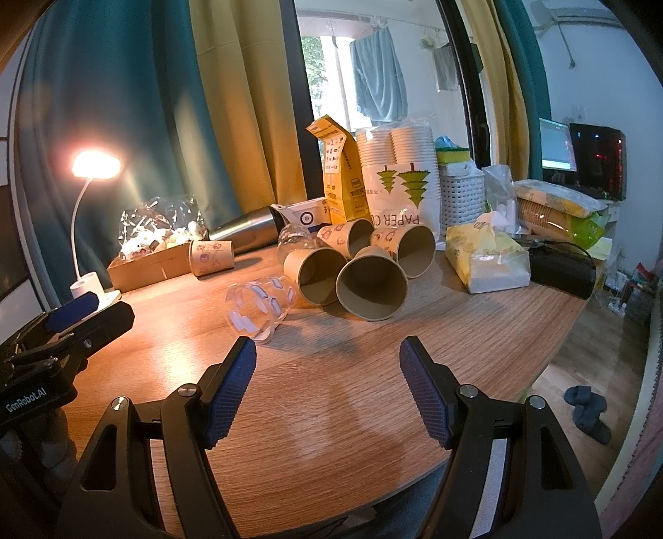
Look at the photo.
Which of these two is further from the camera: the point at (112, 331), the point at (178, 99)?
[a] the point at (112, 331) [b] the point at (178, 99)
Answer: b
From where this photo was taken, how far away is the point at (190, 454)?
[a] 4.7 cm [b] 2.5 cm [c] 17.0 cm [d] 8.9 cm
Answer: a
Find the difference in distance from the camera, the point at (305, 182) versus the point at (182, 248).
[a] 25.3 cm [b] 14.8 cm
Answer: b
Need depth of the point at (332, 474) from the camera.
[a] 12.6 cm [b] 22.4 cm
Answer: a
From this vantage point, how far off is the point at (287, 447)?
[a] 14.9 cm [b] 10.2 cm [c] 21.9 cm
Answer: a
